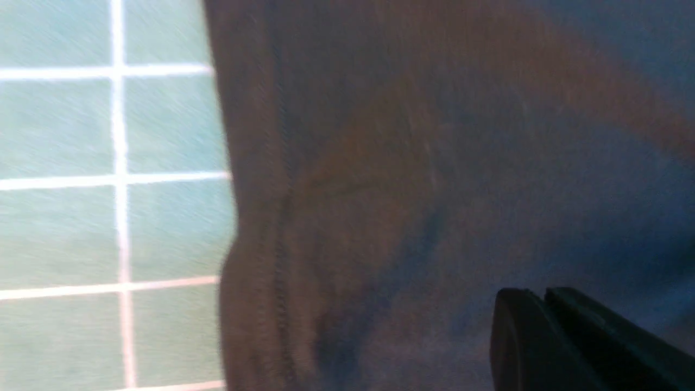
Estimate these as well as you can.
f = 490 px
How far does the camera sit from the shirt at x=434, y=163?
about 184 mm
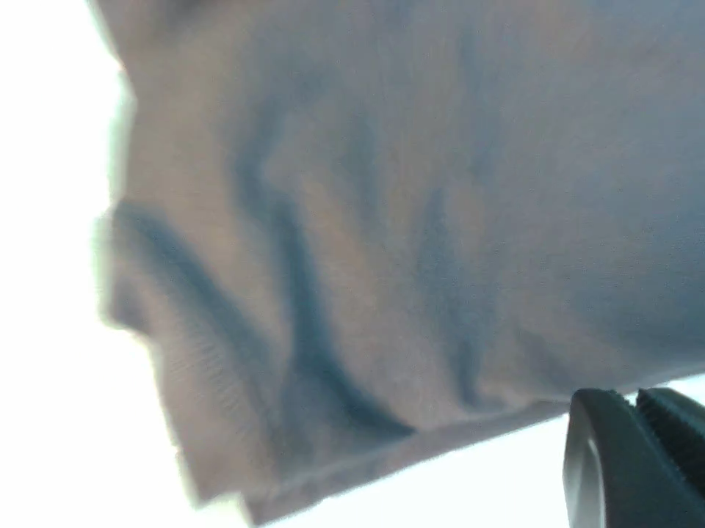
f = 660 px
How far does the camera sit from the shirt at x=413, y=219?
about 214 mm
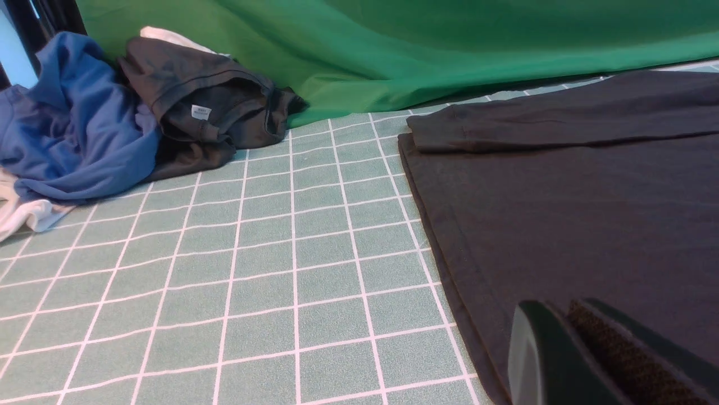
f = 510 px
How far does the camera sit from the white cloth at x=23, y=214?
about 463 mm
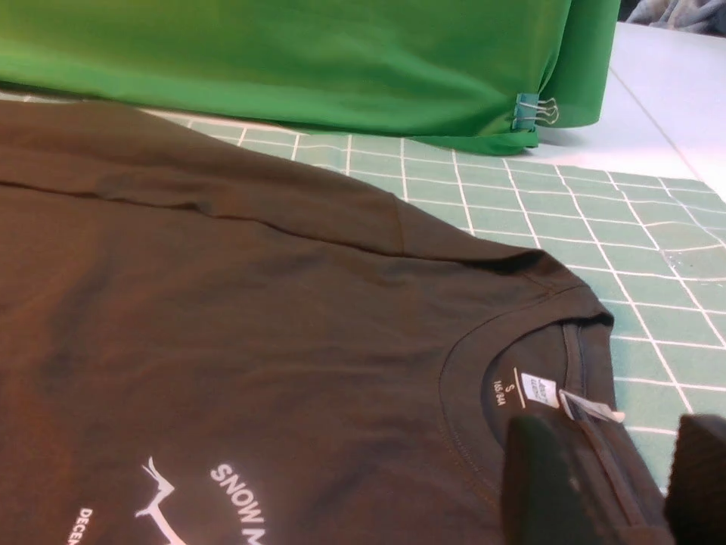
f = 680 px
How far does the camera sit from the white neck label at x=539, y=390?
about 368 mm
